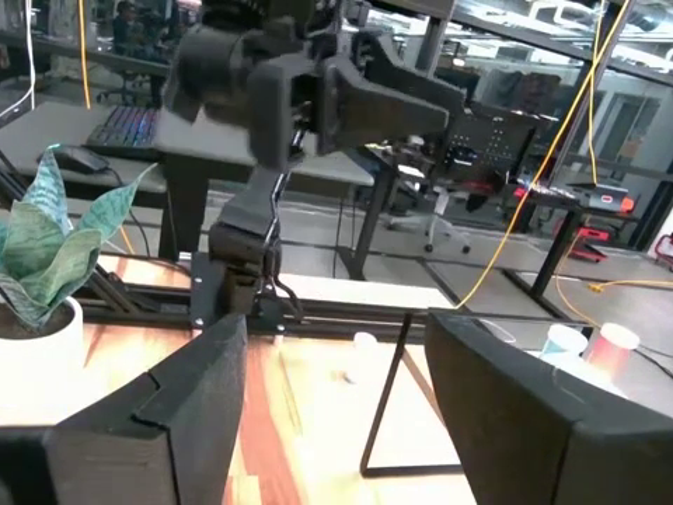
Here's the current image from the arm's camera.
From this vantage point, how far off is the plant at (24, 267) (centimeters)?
36.1
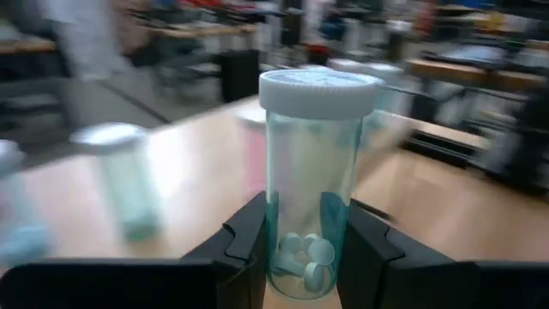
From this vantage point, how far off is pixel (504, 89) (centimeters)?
118.3
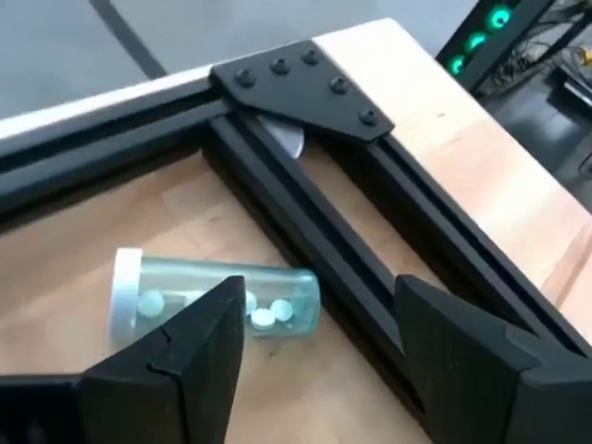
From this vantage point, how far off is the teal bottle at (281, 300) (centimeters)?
13.0
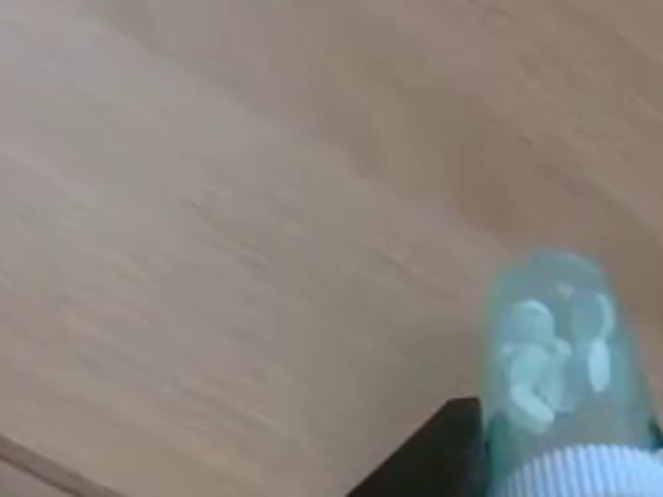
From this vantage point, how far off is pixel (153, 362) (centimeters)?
16.2
